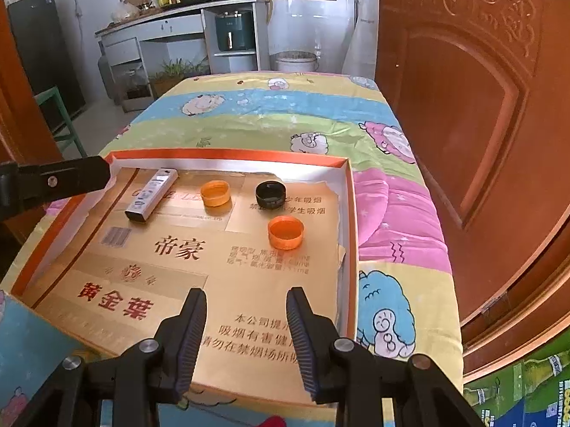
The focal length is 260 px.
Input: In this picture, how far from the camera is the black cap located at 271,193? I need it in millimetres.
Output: 257
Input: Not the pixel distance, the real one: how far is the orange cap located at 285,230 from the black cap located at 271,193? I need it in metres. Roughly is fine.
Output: 0.05
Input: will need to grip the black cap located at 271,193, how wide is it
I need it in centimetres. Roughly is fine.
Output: 3
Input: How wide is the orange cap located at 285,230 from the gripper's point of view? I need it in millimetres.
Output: 30
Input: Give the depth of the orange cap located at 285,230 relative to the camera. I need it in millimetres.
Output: 229
